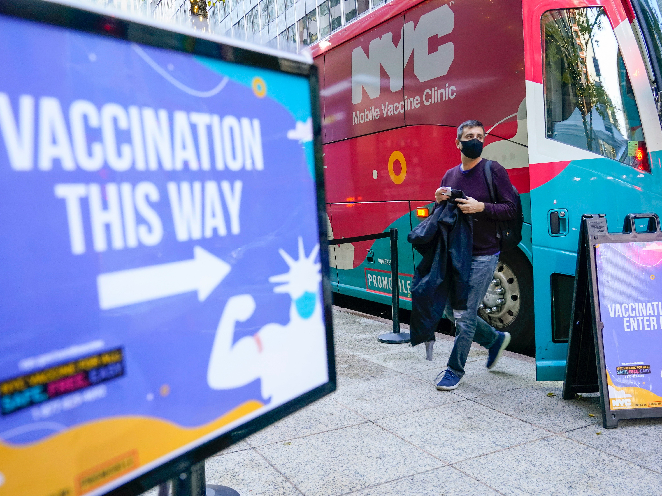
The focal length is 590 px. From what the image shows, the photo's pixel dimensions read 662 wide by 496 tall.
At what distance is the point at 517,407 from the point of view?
3949 mm

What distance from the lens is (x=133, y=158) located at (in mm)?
1239

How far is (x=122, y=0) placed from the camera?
129cm

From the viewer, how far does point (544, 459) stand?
10.3 ft

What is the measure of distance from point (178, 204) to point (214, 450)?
61cm

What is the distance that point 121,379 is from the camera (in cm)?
125

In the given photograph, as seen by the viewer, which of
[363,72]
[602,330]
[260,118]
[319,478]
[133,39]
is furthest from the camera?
[363,72]

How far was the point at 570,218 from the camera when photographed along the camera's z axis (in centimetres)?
408

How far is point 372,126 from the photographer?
7.17 m

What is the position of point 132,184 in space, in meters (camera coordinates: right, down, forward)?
(-0.42, -0.13, 1.24)

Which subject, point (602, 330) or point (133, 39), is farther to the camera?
point (602, 330)

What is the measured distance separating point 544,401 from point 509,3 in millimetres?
3394

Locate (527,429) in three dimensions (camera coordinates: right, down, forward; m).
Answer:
(1.19, 1.10, 3.57)

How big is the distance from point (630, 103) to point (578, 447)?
2671 mm

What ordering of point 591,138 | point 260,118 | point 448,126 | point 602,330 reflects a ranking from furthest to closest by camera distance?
point 448,126 > point 591,138 > point 602,330 > point 260,118

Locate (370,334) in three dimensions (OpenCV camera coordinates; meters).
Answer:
(0.43, 0.94, 6.41)

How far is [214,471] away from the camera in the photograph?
10.2 feet

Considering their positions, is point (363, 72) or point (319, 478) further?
point (363, 72)

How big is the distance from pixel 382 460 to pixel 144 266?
232 cm

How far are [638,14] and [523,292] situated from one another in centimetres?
246

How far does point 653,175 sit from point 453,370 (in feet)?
6.76

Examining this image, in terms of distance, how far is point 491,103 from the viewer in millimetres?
5414
